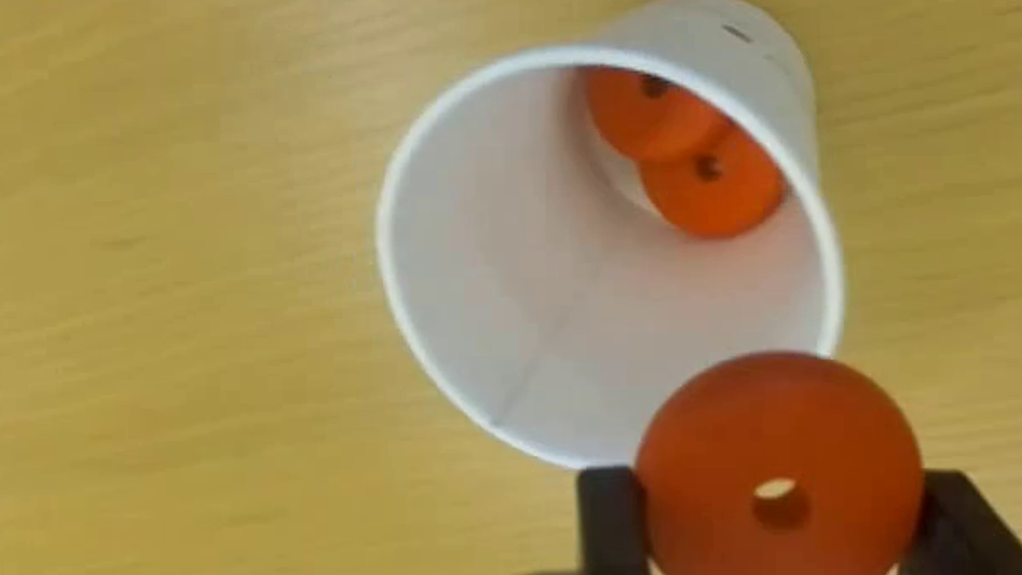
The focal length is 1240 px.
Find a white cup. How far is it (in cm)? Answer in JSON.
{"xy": [512, 253], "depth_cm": 28.5}
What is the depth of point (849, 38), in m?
0.306
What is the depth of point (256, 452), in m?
0.428
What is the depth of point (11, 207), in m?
0.406
